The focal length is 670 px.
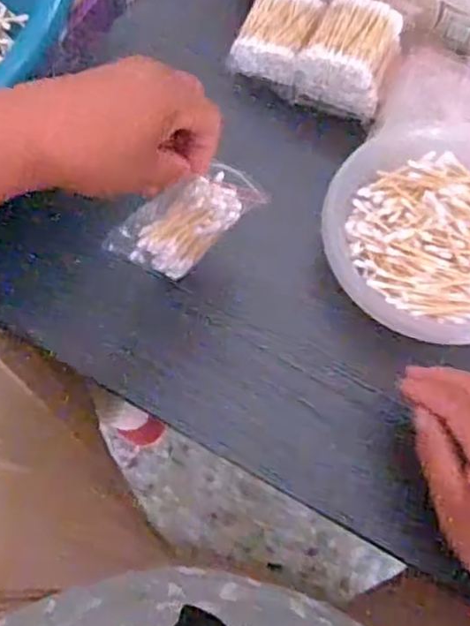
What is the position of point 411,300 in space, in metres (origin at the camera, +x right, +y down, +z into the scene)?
(0.125, -0.009, 0.478)

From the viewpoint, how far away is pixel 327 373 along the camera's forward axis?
554mm

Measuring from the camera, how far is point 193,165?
411 mm

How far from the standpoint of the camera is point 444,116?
0.527 metres

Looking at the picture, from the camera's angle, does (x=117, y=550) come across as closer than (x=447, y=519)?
No

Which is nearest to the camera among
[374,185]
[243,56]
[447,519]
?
[447,519]

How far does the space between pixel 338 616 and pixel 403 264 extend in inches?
9.44

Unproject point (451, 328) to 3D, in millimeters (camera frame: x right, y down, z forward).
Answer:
(154, 11, 478)

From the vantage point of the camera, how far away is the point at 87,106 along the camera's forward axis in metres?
0.337

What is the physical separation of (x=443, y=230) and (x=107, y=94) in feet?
0.867

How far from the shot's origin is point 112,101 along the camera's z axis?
0.343 metres

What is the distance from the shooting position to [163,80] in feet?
1.186

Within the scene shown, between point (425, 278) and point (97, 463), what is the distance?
0.294 m

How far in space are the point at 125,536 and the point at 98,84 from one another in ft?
1.158

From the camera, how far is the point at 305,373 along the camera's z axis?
1.832 ft

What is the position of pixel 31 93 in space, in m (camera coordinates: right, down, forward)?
(-0.100, -0.108, 0.326)

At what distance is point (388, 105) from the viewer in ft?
1.838

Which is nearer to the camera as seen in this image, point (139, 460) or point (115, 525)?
point (115, 525)

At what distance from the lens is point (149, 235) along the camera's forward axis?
1.584 feet

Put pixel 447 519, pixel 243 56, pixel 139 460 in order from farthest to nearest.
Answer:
pixel 139 460
pixel 243 56
pixel 447 519

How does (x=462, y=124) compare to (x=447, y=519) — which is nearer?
(x=447, y=519)

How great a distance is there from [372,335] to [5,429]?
0.968ft

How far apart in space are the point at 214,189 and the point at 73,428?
233 mm
